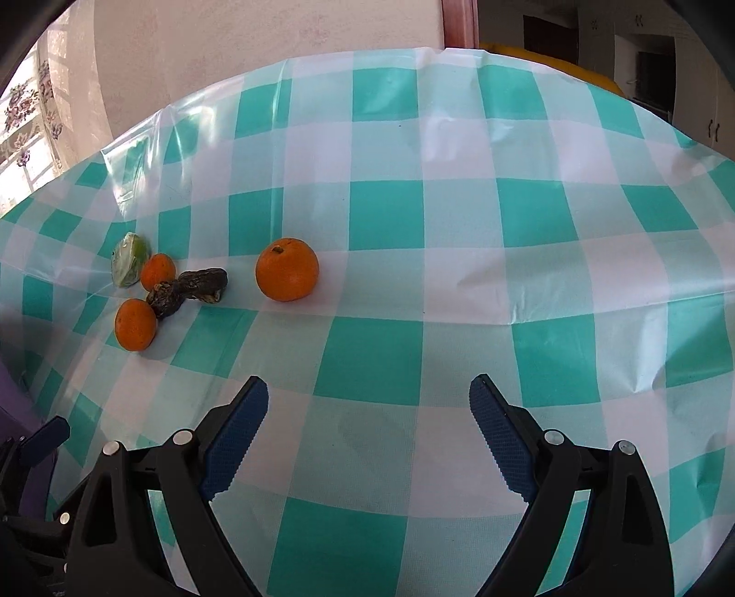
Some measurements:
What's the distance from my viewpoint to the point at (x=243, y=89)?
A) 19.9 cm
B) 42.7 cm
A)
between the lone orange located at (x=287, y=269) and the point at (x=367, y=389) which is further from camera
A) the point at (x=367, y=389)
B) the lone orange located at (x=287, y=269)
B)
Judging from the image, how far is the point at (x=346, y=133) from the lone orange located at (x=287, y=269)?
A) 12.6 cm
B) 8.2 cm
A)
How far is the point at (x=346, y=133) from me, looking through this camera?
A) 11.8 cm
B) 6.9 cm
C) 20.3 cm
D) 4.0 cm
C)
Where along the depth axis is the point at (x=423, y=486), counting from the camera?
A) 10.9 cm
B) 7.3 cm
A)
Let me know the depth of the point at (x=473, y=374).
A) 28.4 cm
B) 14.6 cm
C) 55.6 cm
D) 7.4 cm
B)
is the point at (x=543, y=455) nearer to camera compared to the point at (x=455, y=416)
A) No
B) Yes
B)
